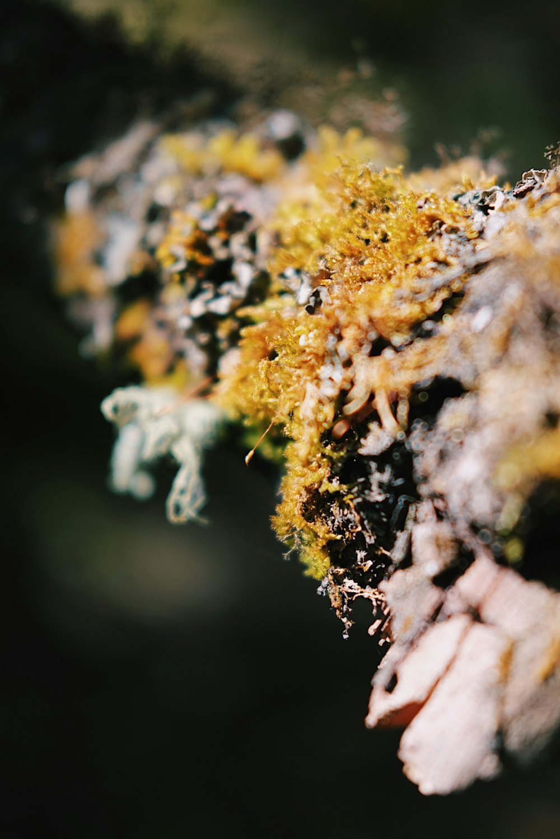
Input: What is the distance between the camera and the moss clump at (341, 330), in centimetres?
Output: 6.3
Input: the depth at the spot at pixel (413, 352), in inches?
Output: 2.3
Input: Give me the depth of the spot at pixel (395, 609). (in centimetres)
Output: 6.2
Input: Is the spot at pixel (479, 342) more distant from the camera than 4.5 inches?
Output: No
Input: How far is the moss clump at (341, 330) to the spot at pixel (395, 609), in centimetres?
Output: 3.1
